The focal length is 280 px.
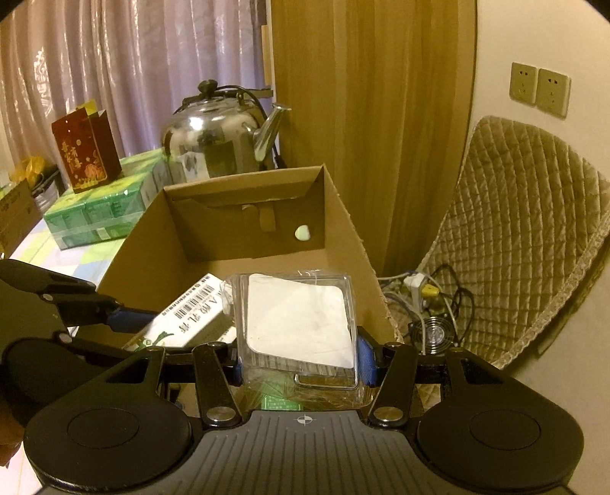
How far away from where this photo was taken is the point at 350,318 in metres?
0.128

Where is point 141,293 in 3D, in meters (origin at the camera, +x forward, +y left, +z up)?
(0.252, 0.162, -0.030)

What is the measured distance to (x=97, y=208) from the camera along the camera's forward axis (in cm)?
41.2

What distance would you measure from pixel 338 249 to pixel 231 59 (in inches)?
49.59

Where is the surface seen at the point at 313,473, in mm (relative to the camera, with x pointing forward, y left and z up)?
(40, -2, -36)

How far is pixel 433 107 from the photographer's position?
565 millimetres

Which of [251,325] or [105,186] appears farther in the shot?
[105,186]

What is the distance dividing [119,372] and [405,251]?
87.9 cm

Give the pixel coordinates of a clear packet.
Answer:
(297,320)

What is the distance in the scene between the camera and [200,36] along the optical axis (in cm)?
95.8

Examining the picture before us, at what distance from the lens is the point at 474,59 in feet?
1.557

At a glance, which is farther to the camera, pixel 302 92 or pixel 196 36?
pixel 196 36

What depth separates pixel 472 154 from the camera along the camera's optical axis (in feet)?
1.736

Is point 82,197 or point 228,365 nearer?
point 228,365

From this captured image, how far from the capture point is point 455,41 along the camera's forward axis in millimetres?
449

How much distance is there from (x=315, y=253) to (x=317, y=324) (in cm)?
28.0

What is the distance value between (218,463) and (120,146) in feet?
5.325

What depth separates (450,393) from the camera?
0.061 m
